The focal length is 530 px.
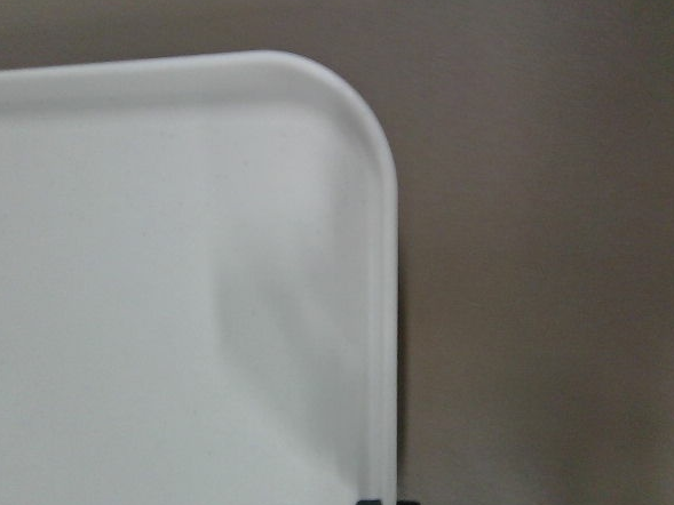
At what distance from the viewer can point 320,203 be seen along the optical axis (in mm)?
179

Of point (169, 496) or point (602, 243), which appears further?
point (169, 496)

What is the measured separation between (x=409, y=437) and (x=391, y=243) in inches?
3.21

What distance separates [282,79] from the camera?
0.175 metres

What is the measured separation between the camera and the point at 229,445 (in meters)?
0.192

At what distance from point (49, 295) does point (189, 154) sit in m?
0.077

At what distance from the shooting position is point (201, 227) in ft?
0.615

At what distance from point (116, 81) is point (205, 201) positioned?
0.173 ft

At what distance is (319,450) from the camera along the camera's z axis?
0.185 metres

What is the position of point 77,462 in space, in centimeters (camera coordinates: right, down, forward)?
(-9.9, 8.0, 20.3)

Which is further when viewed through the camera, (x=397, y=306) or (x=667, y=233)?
(x=397, y=306)

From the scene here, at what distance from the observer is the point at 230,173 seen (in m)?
0.183

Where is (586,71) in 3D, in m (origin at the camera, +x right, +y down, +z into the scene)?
(0.080, -0.058, 0.169)

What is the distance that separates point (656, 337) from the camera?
17.7cm

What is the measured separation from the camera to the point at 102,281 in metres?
0.196

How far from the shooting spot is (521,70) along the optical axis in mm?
174

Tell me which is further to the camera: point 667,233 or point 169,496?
point 169,496

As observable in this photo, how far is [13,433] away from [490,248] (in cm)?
19.8

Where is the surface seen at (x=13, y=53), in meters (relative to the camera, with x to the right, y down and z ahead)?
(-0.140, -0.086, 0.228)

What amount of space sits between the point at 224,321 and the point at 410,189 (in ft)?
0.268

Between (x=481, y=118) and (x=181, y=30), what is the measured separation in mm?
119
